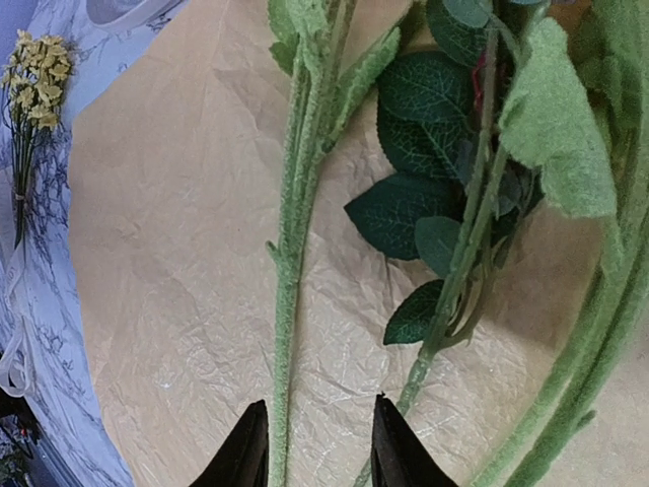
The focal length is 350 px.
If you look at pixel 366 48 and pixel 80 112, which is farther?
pixel 80 112

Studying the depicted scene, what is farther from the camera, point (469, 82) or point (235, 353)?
point (235, 353)

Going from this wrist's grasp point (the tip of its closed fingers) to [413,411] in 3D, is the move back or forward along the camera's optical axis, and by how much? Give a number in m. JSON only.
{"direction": "forward", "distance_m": 0.036}

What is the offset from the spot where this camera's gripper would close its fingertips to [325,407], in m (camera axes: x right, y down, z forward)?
(0.003, 0.024, 0.053)

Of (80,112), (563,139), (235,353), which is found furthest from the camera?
(80,112)

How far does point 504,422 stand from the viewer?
0.113 meters

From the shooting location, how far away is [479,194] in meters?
0.100

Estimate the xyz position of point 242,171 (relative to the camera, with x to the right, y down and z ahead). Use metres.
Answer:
(-0.034, -0.032, 0.156)

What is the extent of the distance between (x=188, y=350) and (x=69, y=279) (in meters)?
0.164

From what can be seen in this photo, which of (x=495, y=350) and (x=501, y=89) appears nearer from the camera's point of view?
(x=501, y=89)

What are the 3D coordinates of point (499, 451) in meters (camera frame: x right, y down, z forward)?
(0.076, 0.088, 0.114)

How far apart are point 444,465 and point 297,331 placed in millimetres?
90

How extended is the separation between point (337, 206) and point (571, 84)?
9.5 cm

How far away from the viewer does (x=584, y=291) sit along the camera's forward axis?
0.326ft

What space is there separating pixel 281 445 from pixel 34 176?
1.222 feet

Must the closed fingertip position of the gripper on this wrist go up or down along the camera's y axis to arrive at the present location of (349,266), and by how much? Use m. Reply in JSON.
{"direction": "up", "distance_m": 0.042}

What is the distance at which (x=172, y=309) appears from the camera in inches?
7.45

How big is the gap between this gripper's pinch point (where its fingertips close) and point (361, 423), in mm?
57

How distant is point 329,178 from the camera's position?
139 millimetres

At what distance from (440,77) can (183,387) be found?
209 mm

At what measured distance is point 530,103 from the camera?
0.231 ft

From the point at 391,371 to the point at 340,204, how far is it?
71mm

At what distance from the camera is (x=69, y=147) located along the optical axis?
0.833 feet

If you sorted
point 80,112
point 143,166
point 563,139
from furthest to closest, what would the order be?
point 80,112
point 143,166
point 563,139

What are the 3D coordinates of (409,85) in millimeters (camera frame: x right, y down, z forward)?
(33, -56, 115)

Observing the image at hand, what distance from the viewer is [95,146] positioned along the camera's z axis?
0.746 ft

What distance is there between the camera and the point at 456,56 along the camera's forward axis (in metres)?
0.103
